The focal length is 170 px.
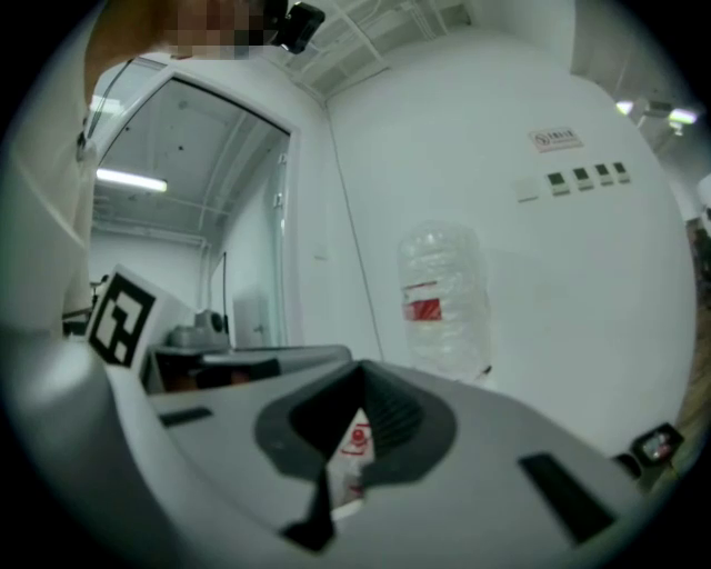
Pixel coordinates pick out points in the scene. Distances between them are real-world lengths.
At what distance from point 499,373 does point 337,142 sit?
1.577m

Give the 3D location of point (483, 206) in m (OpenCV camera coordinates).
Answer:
(0.476, -0.281, 0.512)

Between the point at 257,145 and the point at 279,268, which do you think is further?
the point at 257,145

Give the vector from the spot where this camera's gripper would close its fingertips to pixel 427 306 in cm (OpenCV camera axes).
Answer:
(18.3, 1.1, 29.5)

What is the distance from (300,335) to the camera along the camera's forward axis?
0.727 m

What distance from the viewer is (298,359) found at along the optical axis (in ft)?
0.335

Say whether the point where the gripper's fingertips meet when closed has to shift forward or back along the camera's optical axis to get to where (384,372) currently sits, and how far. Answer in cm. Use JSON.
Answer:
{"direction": "back", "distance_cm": 2.0}

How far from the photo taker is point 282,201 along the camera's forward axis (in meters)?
0.803

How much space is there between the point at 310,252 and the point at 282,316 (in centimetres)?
35.3

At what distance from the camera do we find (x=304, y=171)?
3.024 ft

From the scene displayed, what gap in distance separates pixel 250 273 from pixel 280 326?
4.312 feet

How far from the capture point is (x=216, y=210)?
2582 millimetres

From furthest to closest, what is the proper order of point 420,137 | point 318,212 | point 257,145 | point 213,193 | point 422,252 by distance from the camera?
point 213,193
point 257,145
point 318,212
point 420,137
point 422,252

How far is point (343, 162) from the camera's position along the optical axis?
0.944 meters

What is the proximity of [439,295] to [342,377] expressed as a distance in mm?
366

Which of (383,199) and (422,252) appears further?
(383,199)

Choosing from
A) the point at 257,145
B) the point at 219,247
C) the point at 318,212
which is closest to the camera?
the point at 318,212

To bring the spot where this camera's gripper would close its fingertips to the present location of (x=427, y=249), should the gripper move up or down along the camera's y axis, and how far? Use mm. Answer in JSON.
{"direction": "up", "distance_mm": 134}

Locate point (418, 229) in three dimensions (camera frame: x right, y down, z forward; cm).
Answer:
(17.1, -14.4, 44.4)

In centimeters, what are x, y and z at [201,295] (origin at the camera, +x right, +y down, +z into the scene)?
(-326.3, 30.1, 276.5)

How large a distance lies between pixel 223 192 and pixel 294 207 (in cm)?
279.1

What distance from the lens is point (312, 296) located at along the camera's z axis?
821 mm

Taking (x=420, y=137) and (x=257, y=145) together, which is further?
(x=257, y=145)

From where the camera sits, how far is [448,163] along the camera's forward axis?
1.930 ft

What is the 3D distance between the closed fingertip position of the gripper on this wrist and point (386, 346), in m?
0.657

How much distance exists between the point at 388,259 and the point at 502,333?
533 millimetres

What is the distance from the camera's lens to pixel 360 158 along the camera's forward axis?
2.847ft
